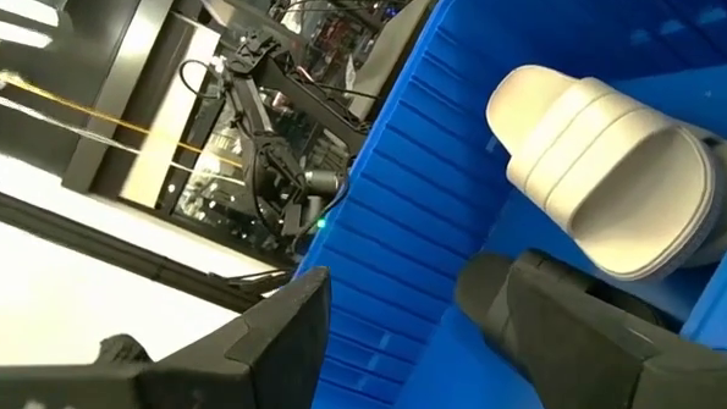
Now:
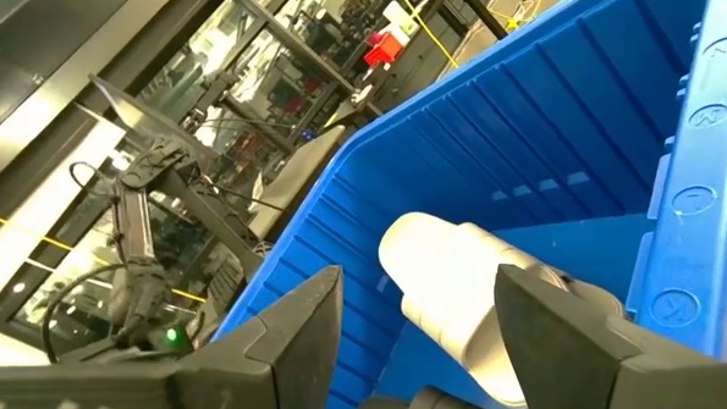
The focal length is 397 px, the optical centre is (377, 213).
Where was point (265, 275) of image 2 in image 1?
[374, 142]
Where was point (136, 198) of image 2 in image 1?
[245, 84]
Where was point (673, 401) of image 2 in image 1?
on the gripper
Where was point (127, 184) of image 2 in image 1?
[235, 70]
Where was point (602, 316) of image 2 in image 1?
on the gripper
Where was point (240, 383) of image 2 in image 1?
on the gripper
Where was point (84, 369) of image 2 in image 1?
on the gripper
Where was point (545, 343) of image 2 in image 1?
on the gripper
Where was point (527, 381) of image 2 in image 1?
on the gripper
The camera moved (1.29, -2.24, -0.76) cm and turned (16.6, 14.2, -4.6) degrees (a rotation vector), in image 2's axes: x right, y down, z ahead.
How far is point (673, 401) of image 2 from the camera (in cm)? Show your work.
In image 1: it moves with the camera, so can't triangulate
Depth ≈ 4.8 cm
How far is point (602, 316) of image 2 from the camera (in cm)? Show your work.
In image 1: it moves with the camera, so can't triangulate
Depth ≈ 7.2 cm
